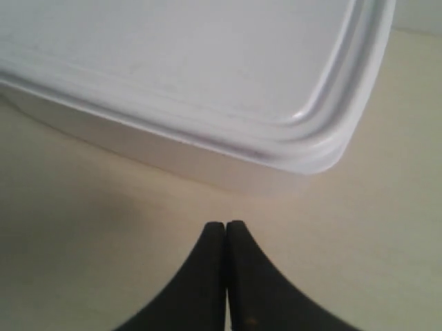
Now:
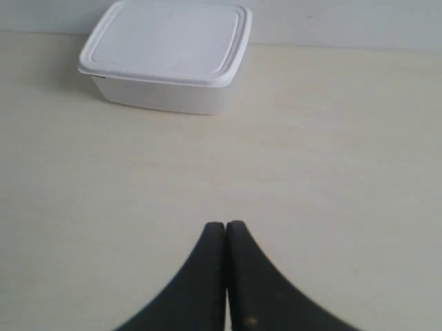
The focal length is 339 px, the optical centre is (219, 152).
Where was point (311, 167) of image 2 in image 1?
out of view
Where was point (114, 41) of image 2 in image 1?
out of view
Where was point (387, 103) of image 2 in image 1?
out of view
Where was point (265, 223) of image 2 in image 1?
out of view
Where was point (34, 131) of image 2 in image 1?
out of view
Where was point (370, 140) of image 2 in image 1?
out of view
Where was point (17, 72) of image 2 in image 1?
out of view
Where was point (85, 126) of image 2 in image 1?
out of view
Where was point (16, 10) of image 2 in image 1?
out of view
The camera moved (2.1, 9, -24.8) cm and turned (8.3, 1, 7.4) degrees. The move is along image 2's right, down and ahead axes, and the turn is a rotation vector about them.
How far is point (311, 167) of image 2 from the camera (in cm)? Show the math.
Same point in image 1: out of view, so can't triangulate
Depth by eye ≈ 35.4 cm
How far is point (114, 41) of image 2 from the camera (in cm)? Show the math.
Same point in image 1: out of view, so can't triangulate
Depth by eye ≈ 41.4 cm
